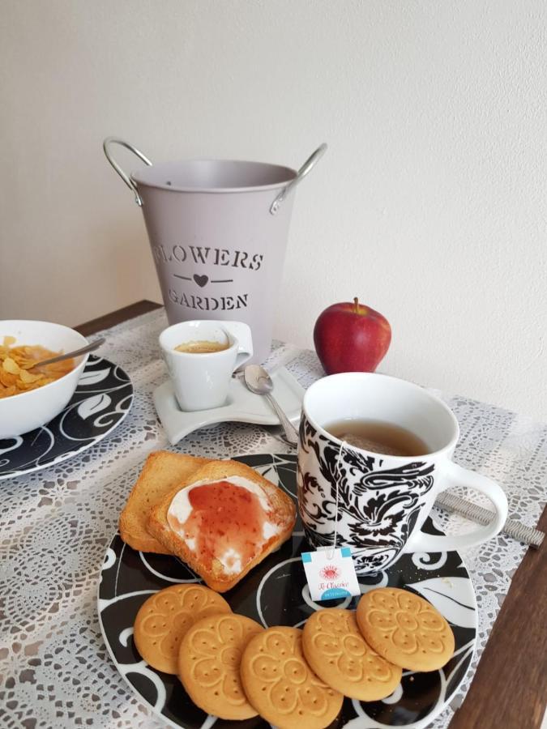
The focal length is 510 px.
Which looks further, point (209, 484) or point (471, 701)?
point (209, 484)

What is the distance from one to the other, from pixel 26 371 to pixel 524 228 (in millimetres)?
723

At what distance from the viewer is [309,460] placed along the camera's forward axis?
0.38 meters

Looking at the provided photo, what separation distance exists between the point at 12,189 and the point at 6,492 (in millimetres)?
1263

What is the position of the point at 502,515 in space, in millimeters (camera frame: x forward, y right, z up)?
(355, 160, -106)

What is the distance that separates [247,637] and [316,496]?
0.11 meters

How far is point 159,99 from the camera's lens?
1.05 meters

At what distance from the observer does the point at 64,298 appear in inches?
60.1

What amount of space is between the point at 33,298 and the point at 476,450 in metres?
1.46

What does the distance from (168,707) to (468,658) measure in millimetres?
187

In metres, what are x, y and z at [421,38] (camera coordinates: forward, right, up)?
(0.74, 0.22, 0.48)

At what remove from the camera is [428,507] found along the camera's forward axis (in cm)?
38

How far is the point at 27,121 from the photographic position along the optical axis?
1.34 metres

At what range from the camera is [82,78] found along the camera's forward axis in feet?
3.85

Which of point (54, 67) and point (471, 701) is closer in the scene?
point (471, 701)

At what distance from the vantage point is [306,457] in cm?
39

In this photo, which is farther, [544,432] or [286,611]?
[544,432]

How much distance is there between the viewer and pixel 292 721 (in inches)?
10.9

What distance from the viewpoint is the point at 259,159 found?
0.95 metres

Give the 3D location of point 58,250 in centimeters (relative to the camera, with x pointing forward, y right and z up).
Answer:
(146, -62, 33)

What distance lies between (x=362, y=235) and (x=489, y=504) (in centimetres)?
54

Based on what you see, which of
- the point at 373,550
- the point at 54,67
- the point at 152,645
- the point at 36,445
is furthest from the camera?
the point at 54,67

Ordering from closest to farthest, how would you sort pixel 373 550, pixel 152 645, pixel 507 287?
pixel 152 645, pixel 373 550, pixel 507 287
